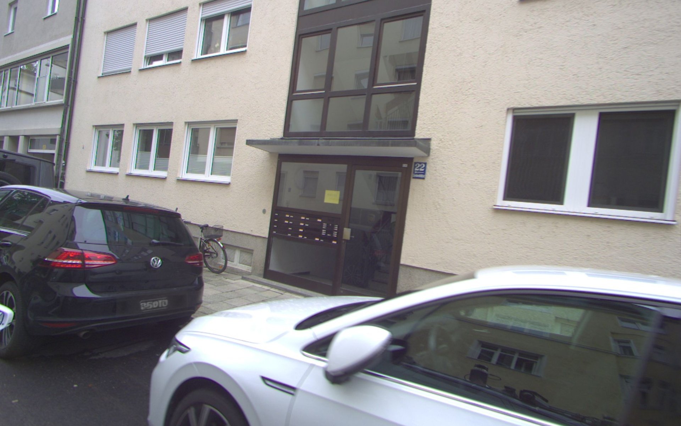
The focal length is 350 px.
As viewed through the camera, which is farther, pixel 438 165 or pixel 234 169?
pixel 234 169

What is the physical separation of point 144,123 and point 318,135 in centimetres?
570

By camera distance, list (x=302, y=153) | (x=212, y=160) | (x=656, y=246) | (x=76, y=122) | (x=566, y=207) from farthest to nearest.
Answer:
1. (x=76, y=122)
2. (x=212, y=160)
3. (x=302, y=153)
4. (x=566, y=207)
5. (x=656, y=246)

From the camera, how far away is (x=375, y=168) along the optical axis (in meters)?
5.72

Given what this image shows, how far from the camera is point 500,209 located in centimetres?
475

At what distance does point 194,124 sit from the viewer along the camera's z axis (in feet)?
27.4

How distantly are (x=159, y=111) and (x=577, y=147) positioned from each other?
29.7 feet

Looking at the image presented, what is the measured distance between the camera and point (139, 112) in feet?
30.7

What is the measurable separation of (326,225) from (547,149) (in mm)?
3473

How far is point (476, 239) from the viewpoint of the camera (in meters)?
4.91

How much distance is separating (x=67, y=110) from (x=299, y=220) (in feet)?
33.7

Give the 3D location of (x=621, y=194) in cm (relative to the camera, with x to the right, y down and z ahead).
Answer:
(332, -32, 416)

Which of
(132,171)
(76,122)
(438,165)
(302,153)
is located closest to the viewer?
(438,165)

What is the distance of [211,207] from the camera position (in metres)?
7.76

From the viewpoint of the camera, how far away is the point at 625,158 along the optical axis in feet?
13.7

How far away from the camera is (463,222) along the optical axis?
5000mm

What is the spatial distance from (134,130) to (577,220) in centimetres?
1032

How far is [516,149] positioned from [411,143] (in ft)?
4.62

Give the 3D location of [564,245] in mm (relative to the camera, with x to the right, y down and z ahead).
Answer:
(2790, 275, 4384)

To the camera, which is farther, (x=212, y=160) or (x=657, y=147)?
(x=212, y=160)

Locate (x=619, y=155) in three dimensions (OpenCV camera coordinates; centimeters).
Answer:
(335, -78, 422)

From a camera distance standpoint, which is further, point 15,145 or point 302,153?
point 15,145

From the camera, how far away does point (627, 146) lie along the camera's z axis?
4172 millimetres
